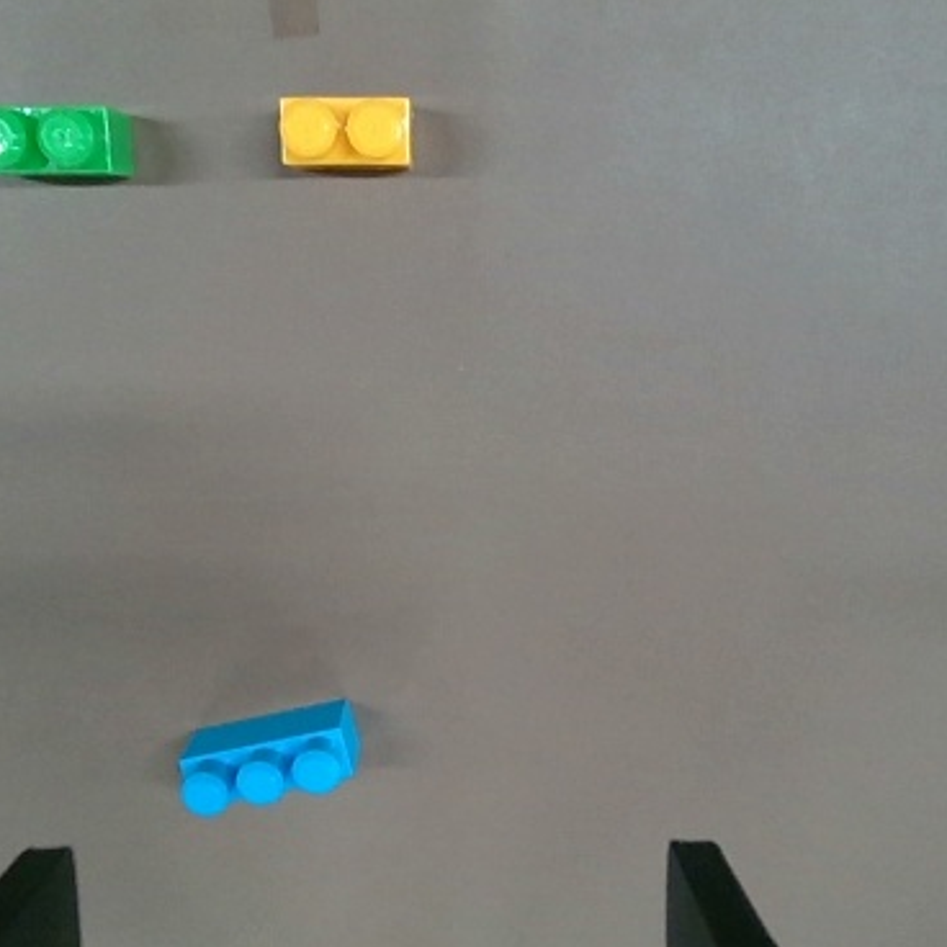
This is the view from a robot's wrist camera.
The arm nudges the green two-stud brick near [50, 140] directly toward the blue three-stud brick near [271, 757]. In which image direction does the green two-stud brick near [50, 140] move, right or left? right
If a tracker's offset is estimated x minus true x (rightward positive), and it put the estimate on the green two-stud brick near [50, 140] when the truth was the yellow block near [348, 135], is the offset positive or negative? negative
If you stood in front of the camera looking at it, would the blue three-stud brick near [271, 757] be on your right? yes
